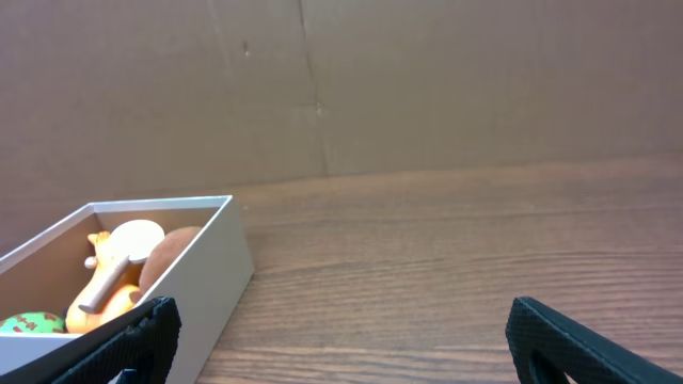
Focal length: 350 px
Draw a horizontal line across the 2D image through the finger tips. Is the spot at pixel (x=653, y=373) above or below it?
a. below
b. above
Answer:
a. below
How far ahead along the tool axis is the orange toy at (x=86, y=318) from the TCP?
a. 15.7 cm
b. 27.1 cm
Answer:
a. 15.7 cm
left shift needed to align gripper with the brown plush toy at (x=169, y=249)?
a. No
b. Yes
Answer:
b. Yes
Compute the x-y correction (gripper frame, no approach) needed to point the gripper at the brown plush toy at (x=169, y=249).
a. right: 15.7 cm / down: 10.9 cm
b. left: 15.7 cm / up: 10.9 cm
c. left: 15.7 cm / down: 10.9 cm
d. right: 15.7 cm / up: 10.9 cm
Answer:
c. left: 15.7 cm / down: 10.9 cm
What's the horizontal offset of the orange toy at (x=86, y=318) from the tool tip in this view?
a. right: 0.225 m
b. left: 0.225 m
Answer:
b. left: 0.225 m
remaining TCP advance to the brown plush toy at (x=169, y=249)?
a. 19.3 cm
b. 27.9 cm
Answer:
a. 19.3 cm
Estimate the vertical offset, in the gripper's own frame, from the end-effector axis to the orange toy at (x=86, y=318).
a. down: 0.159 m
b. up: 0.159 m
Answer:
a. down: 0.159 m
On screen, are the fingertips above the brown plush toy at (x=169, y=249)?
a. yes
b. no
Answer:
b. no
